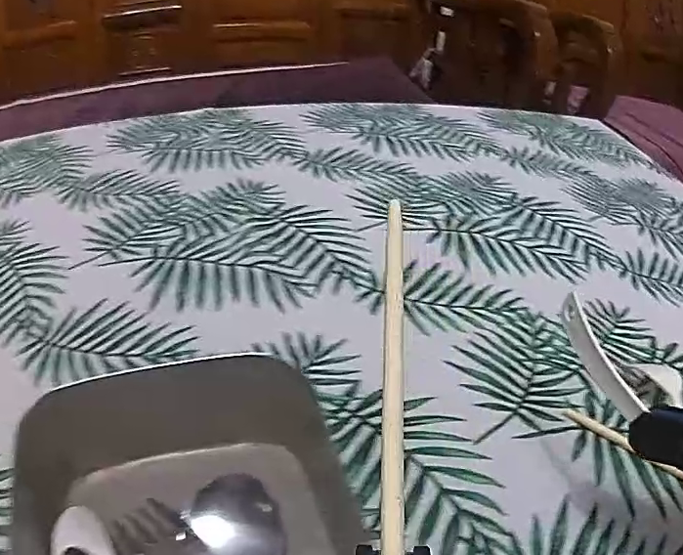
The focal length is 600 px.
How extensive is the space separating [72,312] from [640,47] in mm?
1568

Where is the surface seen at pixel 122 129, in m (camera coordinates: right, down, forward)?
(-0.237, -0.170, 0.618)

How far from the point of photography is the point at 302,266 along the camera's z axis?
1.334ft

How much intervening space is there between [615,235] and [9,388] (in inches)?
18.76

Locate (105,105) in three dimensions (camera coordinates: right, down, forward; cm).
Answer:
(-44.1, -34.2, 104.5)

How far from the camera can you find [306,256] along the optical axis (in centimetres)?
41.7

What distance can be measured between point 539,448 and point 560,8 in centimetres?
138.6

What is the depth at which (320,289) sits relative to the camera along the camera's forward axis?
385 millimetres

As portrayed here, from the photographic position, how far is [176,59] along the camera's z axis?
3.934 ft

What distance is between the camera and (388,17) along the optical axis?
4.177 feet

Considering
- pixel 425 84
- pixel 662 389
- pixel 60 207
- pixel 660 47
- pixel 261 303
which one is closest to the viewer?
pixel 662 389

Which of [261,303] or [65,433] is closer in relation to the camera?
[65,433]

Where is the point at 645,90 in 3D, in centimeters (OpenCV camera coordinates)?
(80.2, -55.6, 145.2)

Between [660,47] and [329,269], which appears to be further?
[660,47]

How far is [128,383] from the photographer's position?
23.6cm

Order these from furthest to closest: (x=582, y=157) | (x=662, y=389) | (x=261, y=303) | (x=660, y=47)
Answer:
1. (x=660, y=47)
2. (x=582, y=157)
3. (x=261, y=303)
4. (x=662, y=389)

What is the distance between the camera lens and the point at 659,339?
1.222 ft

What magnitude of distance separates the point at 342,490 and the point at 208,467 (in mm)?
76

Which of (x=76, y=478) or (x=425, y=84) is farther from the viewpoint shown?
(x=425, y=84)

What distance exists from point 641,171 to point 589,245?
25.0 cm

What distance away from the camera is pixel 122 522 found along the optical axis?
0.232 m

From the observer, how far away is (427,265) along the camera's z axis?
418 millimetres

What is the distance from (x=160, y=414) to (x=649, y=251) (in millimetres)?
421
